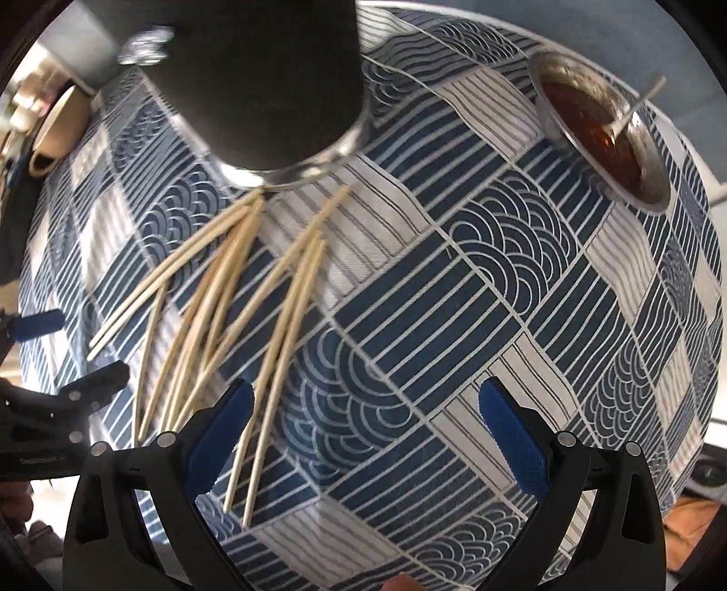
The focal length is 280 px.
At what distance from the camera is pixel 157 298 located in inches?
5.79

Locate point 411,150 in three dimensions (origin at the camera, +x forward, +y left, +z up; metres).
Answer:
(0.147, -0.029, 0.090)

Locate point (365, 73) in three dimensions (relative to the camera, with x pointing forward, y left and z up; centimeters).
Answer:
(15.5, -0.2, 16.8)

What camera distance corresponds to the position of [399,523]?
130 millimetres

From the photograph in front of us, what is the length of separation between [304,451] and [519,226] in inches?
7.01

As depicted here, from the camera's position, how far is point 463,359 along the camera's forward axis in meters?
0.137

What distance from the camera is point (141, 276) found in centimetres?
15.0

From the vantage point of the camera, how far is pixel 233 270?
0.145 metres

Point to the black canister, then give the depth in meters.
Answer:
[268,77], 0.075 meters

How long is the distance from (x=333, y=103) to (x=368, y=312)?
10.7cm

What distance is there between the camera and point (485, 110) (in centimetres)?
14.9

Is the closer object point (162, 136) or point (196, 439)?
point (196, 439)

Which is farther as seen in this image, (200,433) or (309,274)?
(309,274)

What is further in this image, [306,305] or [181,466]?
[306,305]

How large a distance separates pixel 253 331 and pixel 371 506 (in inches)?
4.87

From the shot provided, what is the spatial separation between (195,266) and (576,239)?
24.2 centimetres

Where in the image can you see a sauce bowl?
(600, 127)

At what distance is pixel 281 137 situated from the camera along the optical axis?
4.52 inches

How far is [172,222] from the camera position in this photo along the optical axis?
0.152m
